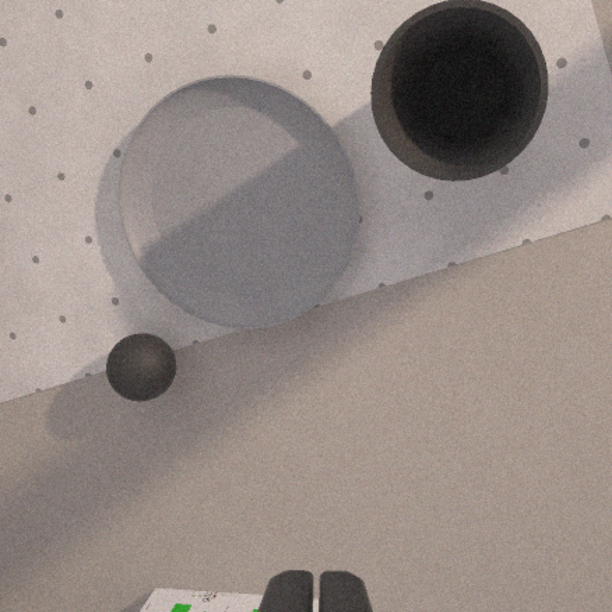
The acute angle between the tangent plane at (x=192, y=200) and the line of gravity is 90 deg.
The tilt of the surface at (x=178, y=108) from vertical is 63 deg.
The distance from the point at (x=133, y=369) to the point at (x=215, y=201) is 11.1 centimetres.
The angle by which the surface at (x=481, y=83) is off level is 0 deg.
